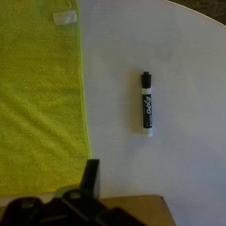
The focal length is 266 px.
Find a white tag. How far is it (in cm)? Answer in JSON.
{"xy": [65, 17], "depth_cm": 43.7}
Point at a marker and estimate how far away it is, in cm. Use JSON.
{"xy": [147, 108], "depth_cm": 49.1}
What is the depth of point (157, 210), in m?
0.523
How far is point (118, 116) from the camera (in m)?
0.502
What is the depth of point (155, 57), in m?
0.471
